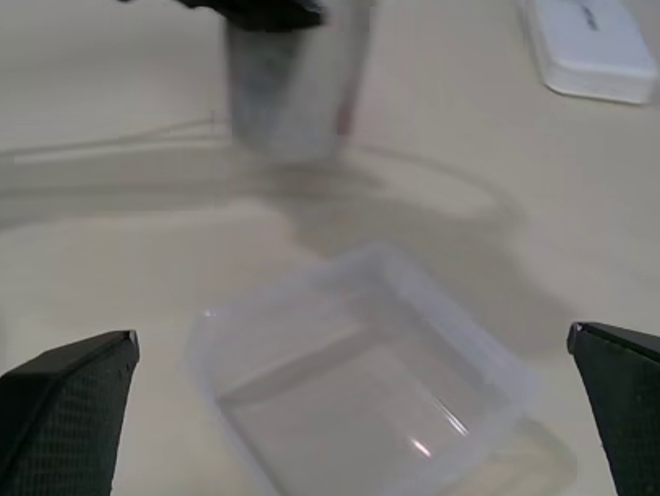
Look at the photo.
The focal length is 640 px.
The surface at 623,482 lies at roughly 8.6 cm from the camera.
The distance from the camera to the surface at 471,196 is 39.9 cm.
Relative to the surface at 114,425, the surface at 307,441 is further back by 16.2 cm.
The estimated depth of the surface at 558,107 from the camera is 51.5 cm.
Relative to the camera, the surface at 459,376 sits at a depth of 28.7 cm.
